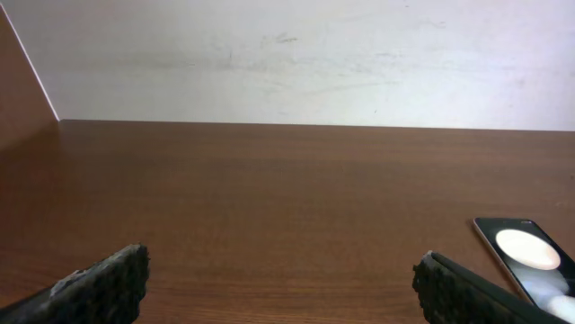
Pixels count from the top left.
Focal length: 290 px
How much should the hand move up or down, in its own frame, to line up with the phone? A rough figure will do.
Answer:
15 cm down
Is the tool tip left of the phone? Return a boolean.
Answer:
True
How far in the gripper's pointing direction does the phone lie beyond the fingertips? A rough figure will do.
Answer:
Approx. 15 cm
